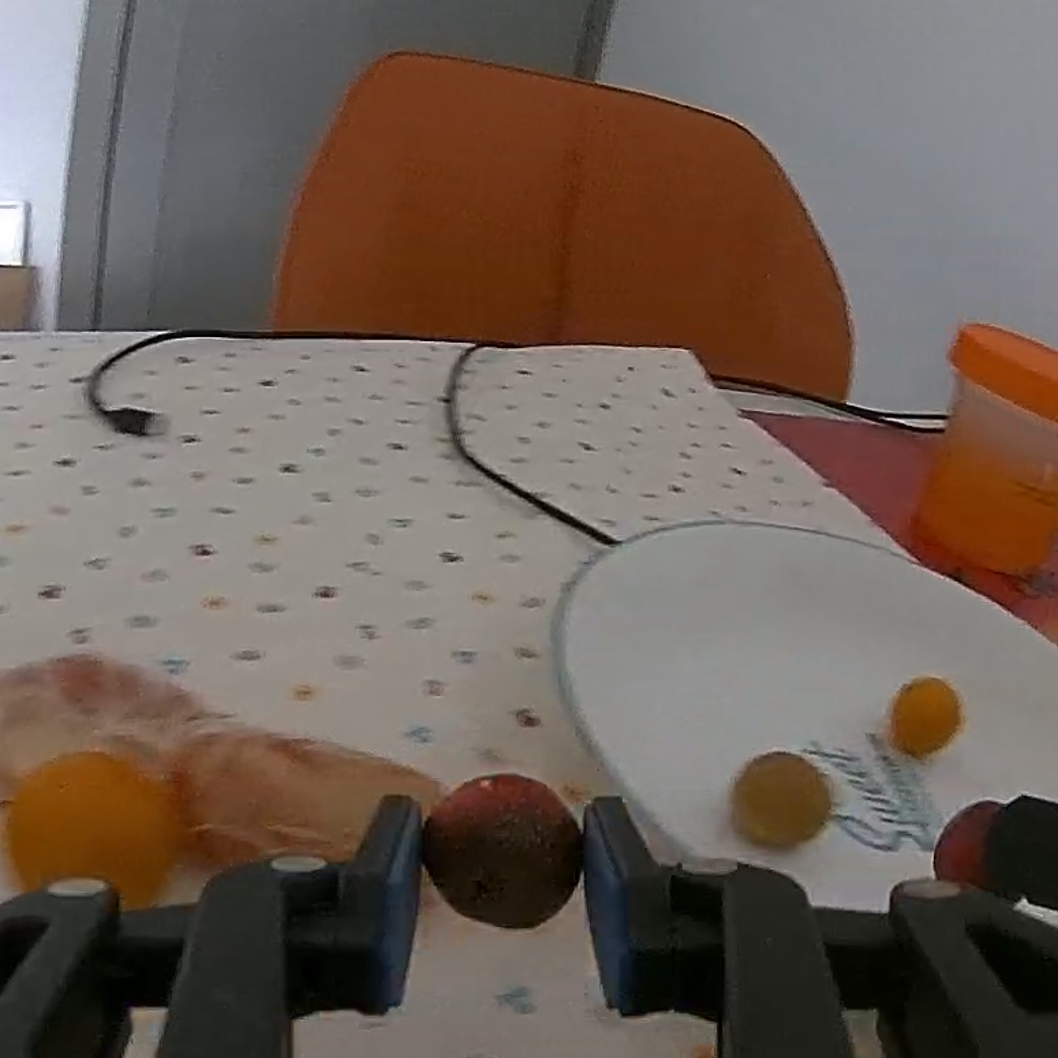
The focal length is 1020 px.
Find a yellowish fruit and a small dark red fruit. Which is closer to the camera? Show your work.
Yellowish fruit: at (780, 799), depth: about 25.3 cm
Small dark red fruit: at (501, 866), depth: about 13.9 cm
Comparison: 13.9 < 25.3
Answer: small dark red fruit
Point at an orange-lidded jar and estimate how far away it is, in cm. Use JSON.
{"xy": [1019, 458], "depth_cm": 44.9}
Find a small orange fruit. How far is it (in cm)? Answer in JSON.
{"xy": [923, 717], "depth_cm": 30.3}
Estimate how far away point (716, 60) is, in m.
1.35
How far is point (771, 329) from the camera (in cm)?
78.4
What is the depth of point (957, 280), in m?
1.01
